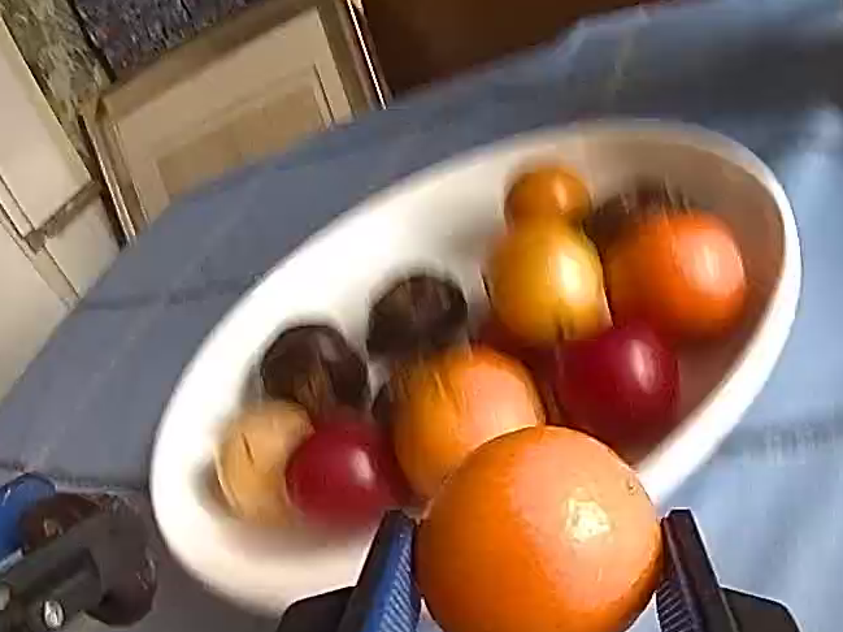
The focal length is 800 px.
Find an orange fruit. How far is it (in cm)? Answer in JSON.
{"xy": [539, 546], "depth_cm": 10.9}
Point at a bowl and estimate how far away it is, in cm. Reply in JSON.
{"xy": [327, 278], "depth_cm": 38.1}
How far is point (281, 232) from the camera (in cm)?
52.9
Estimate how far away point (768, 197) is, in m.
0.270
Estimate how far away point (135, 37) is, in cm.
138.1
